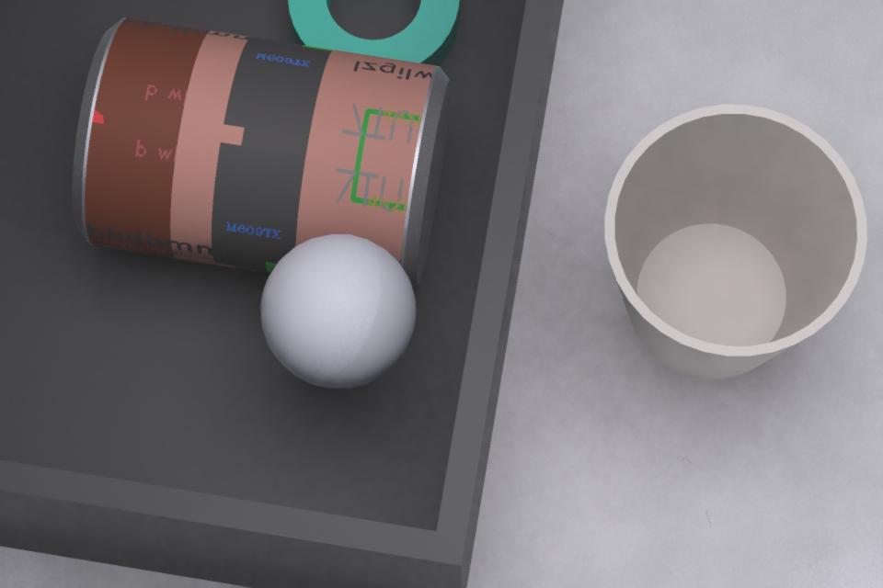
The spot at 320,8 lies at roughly 882 mm from the camera.
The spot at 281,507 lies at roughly 740 mm from the camera.
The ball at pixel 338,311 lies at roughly 784 mm from the camera.
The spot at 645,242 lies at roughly 864 mm from the camera.
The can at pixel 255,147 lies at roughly 813 mm from the camera.
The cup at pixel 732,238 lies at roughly 879 mm from the camera.
